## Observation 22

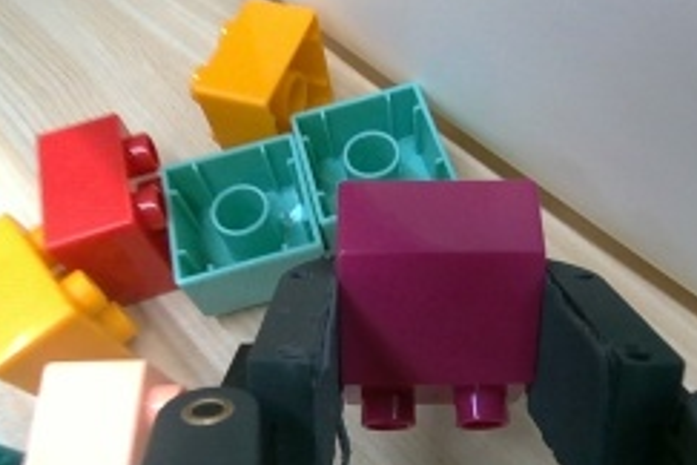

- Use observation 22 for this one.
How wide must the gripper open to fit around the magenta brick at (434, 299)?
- 2.7 cm
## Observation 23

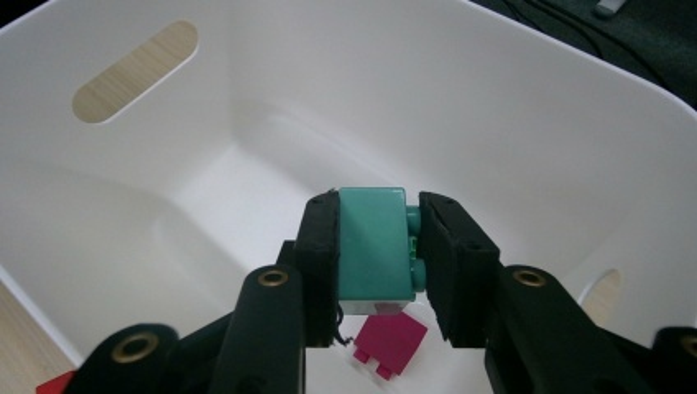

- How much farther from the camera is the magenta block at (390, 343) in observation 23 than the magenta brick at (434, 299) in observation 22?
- 12.2 cm
